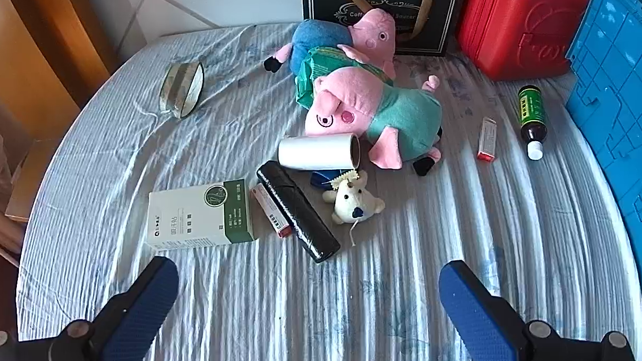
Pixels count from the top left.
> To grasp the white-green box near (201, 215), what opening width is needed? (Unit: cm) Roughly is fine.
Approx. 8 cm.
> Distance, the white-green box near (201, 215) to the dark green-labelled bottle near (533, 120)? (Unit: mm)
Approx. 530 mm.
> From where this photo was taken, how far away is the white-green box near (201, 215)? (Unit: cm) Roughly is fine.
Approx. 39 cm.
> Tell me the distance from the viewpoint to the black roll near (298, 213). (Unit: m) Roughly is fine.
Approx. 0.40 m.
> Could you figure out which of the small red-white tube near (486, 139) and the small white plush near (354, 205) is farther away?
The small red-white tube.
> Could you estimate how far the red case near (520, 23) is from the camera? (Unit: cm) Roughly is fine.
Approx. 41 cm.
